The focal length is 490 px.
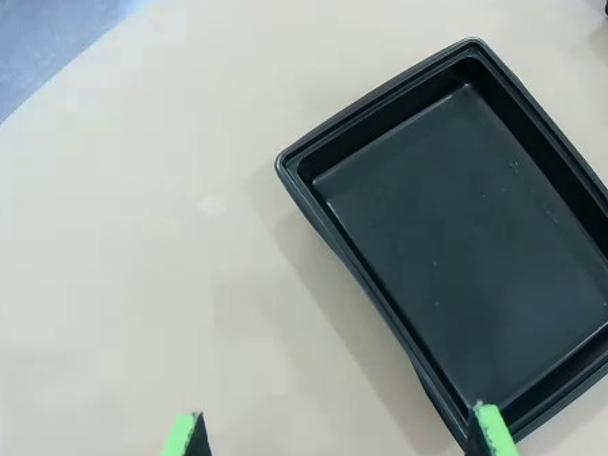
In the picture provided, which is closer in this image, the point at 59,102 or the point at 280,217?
the point at 280,217

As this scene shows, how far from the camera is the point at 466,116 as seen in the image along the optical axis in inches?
10.84

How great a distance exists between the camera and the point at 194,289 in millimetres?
280

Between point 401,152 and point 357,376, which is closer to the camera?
point 357,376

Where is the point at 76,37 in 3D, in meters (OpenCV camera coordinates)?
(-0.794, -0.673, 1.501)

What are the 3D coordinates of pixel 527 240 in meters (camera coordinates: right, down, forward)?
(0.123, 0.006, 0.251)

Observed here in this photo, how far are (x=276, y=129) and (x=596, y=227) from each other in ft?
0.641

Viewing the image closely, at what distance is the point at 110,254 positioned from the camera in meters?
0.296

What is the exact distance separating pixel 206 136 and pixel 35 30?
67.93 inches

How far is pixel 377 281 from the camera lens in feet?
0.842

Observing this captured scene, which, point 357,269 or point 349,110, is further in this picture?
point 349,110

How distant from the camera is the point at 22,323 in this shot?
0.297 metres

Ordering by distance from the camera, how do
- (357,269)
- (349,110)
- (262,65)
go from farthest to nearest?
(262,65) → (349,110) → (357,269)

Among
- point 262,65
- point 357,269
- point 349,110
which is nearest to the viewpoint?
point 357,269

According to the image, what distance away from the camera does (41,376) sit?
0.284 meters

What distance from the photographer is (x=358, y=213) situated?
0.892 ft

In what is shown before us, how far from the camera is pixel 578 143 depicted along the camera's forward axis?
26.3cm

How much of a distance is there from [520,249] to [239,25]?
23.7 centimetres

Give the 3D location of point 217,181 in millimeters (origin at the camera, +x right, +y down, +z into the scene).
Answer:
(-52, -29, 295)

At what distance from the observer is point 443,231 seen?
26.1 cm

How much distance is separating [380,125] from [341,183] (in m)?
0.040

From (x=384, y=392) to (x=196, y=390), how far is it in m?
0.106

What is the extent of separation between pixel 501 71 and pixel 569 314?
0.139 metres
